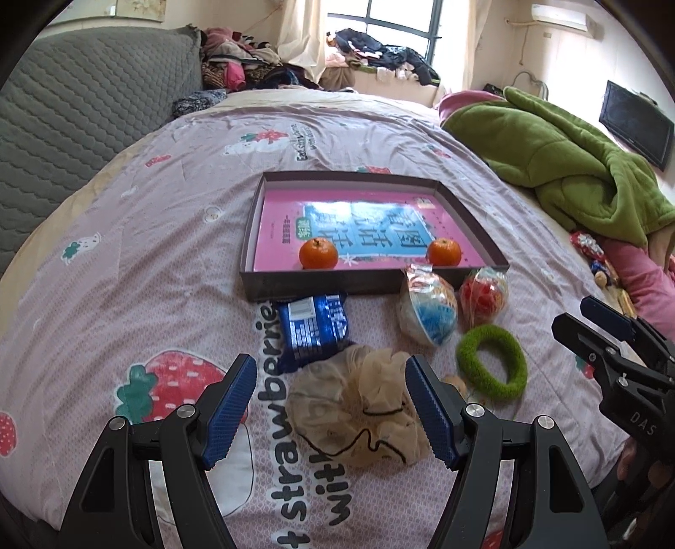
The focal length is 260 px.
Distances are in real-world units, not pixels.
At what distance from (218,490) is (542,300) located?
1.360 feet

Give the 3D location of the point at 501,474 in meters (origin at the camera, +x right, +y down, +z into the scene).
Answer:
(0.138, 0.151, 0.139)

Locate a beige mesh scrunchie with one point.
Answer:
(359, 412)

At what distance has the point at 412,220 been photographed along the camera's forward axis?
1.166 ft

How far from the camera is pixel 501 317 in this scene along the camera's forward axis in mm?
245

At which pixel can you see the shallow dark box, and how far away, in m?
(321, 285), 0.239 m

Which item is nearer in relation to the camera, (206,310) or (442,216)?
(206,310)

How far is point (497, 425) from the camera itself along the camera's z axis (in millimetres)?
63

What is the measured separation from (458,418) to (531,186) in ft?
2.546

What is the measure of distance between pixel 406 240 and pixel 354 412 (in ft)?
0.771

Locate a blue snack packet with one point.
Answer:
(314, 332)

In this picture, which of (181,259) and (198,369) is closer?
(198,369)

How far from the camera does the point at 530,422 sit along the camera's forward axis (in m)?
0.171

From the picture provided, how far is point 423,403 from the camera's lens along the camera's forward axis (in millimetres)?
89

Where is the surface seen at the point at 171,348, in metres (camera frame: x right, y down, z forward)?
(-0.140, 0.051, 0.190)

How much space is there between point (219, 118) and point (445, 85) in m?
2.758

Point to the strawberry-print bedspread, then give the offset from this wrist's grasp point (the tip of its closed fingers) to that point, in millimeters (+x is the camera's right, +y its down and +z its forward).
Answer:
(127,237), offset (-288, -108, 144)

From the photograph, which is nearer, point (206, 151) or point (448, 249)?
point (448, 249)

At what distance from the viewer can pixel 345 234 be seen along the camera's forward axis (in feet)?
1.033

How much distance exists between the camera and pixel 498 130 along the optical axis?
22.44 inches

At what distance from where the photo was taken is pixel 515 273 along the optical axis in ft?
0.994
